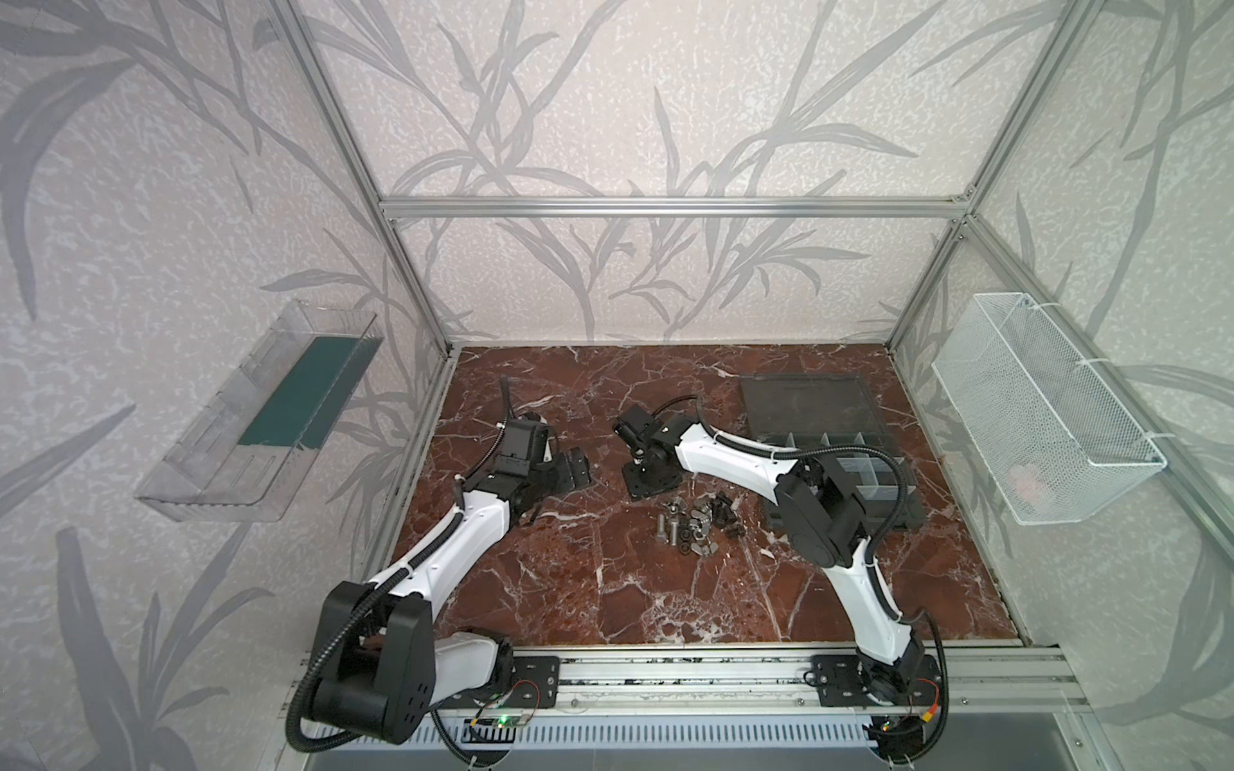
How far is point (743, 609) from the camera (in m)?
0.828
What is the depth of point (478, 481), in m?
0.628
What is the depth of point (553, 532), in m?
0.919
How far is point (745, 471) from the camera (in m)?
0.611
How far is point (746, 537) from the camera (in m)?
0.911
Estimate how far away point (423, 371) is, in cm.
119.6
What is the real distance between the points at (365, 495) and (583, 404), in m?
0.481
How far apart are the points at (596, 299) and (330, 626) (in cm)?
88.1
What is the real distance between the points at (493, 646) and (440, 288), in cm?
82.3
